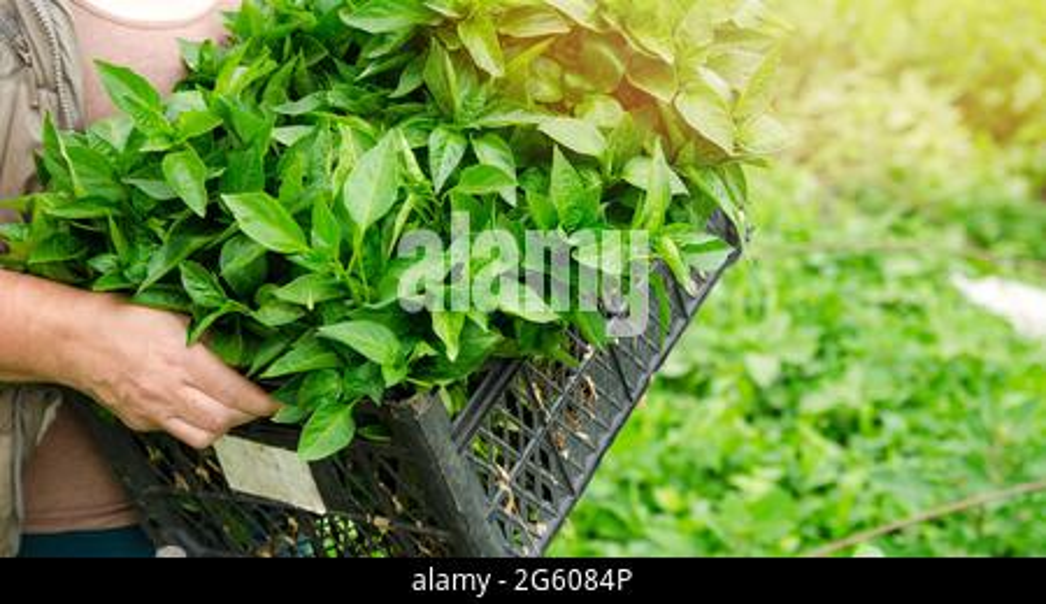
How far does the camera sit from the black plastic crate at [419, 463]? 61.5in.
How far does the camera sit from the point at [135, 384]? 64.1in.
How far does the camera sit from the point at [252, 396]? 63.2in.
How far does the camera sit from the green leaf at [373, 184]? 60.6in.
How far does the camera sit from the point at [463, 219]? 61.3in.
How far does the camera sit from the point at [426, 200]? 62.1in.
